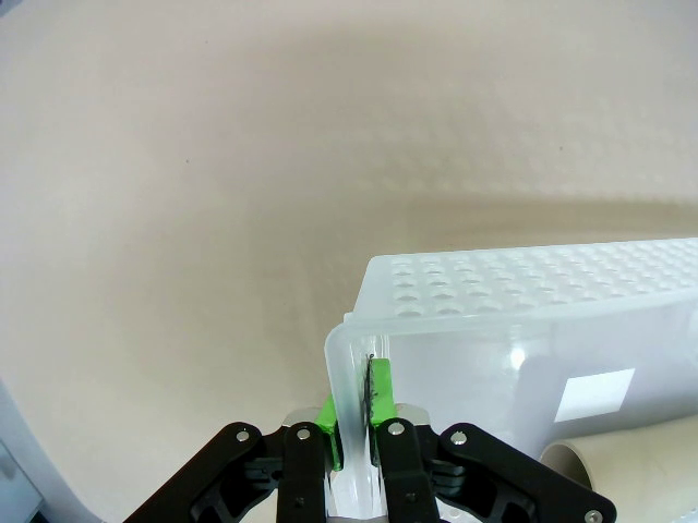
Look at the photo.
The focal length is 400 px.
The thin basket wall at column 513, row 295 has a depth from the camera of 10.9 cm.
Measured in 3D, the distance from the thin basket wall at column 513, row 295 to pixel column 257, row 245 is 13.0 cm.
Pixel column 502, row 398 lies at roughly 20.3 cm from the camera.
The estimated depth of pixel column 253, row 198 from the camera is 18.7 cm.
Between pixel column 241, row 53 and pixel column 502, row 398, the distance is 22.4 cm.
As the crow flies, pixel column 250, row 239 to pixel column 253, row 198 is 2.1 cm.
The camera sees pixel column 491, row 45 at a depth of 14.4 cm.
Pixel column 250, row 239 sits 19.6 cm from the camera.
